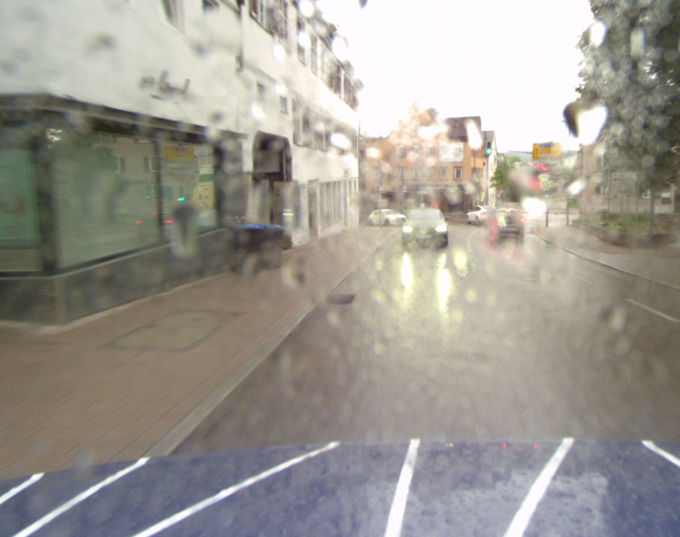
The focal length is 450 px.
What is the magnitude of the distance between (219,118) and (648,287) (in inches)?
378

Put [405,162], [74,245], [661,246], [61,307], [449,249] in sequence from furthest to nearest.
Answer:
[405,162]
[661,246]
[449,249]
[74,245]
[61,307]

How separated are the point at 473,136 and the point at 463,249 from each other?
45.1 metres

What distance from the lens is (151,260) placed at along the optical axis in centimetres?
794

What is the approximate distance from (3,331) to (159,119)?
12.1 ft

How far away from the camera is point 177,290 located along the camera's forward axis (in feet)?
28.2

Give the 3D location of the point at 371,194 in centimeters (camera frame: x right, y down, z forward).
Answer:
(443, -969, 5835)

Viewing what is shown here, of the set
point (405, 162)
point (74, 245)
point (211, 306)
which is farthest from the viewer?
point (405, 162)

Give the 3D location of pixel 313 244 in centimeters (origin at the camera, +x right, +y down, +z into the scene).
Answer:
(-88, -101, 1868)

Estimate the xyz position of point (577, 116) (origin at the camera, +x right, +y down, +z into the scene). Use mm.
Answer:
(9120, -5764, 15518)

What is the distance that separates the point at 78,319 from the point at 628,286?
936cm

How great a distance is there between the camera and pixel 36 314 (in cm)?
605

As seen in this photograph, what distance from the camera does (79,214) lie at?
6729mm

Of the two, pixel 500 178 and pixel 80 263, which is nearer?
pixel 80 263

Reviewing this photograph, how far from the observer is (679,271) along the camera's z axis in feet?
31.3

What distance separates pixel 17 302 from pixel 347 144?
22.3 m

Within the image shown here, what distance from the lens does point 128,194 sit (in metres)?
7.69

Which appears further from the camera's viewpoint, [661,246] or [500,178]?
[500,178]

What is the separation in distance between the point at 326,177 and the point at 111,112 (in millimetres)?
14265

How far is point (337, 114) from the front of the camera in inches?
894

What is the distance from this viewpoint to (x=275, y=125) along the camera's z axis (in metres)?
13.6

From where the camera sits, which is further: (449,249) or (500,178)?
(500,178)

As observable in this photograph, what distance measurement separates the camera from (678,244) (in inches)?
740
